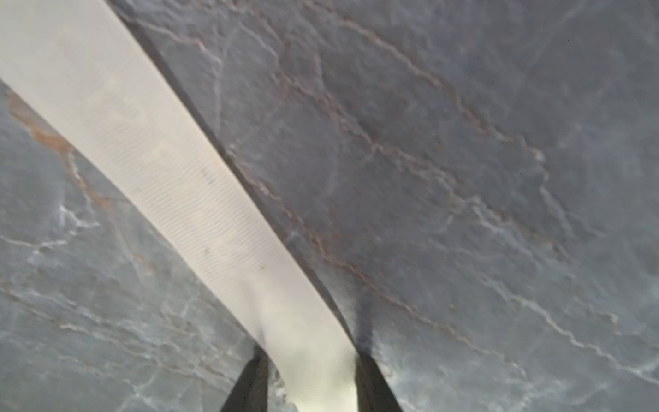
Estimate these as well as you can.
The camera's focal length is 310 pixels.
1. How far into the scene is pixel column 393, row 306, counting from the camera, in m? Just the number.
0.090
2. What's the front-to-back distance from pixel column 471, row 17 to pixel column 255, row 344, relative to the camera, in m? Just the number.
0.028
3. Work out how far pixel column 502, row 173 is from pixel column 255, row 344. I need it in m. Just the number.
0.080
